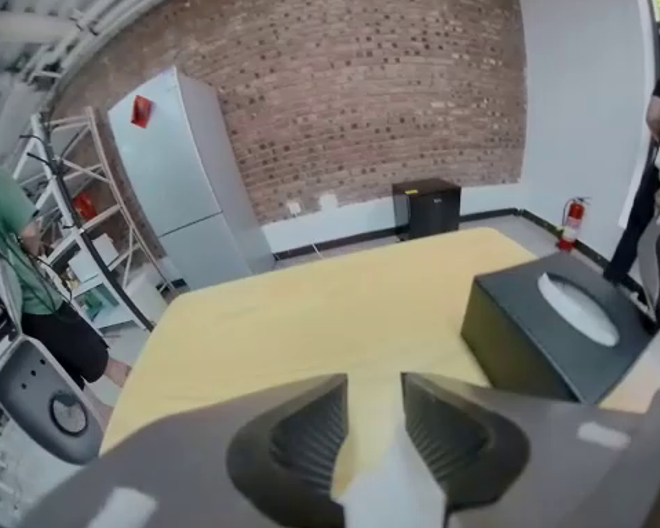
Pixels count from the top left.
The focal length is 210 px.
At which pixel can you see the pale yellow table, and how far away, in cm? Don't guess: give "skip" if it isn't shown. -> (313, 320), 24.1 centimetres
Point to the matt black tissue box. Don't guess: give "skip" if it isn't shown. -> (553, 326)
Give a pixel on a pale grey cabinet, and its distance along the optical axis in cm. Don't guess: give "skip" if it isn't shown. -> (188, 181), 107.4 centimetres
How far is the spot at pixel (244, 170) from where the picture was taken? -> That's 160.4 centimetres.
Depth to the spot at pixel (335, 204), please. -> Somewhere near 177.4 centimetres.
